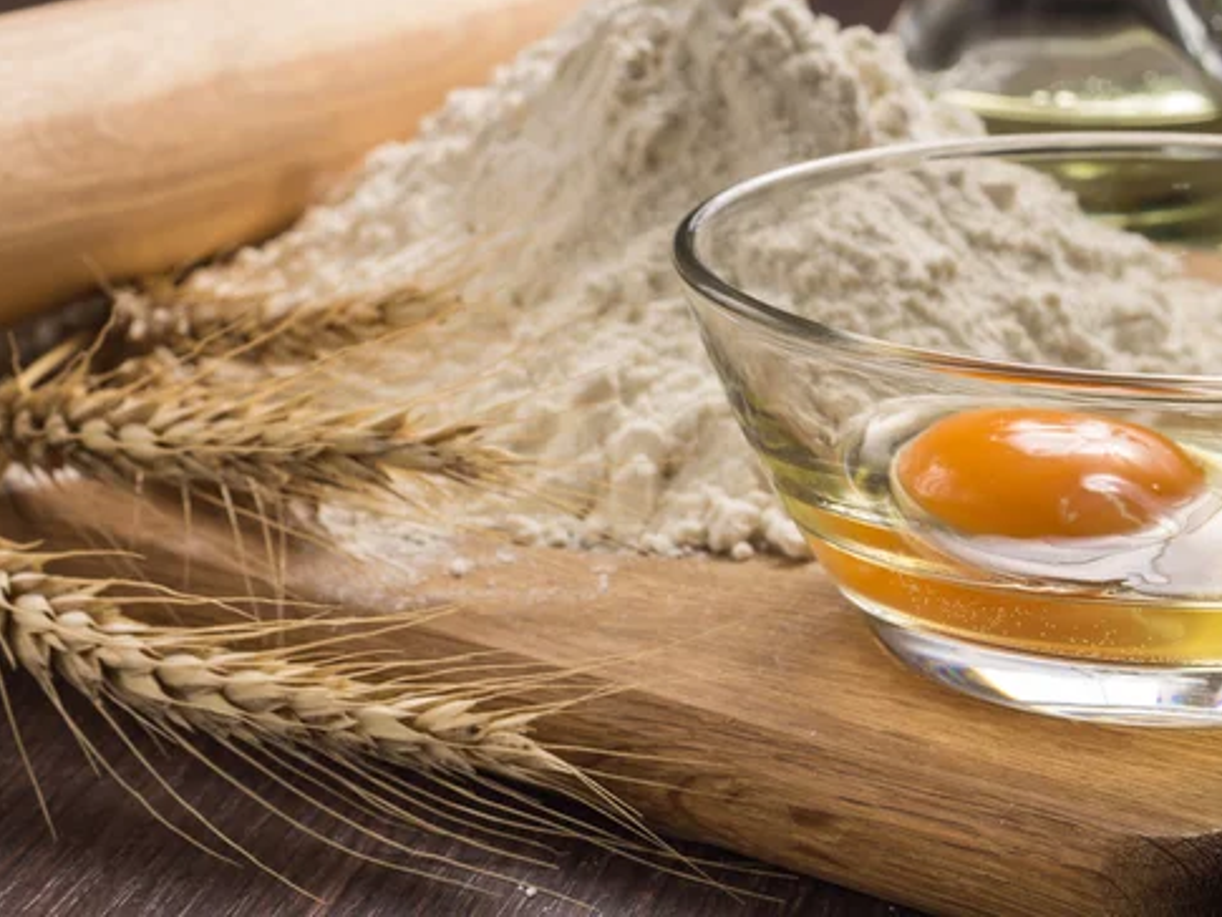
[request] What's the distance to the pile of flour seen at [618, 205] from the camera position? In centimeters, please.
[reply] 48.5
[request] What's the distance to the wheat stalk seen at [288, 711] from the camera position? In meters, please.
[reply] 0.374
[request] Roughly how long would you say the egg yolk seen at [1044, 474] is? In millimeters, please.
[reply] 39
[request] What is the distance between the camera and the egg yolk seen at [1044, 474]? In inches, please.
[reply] 14.9
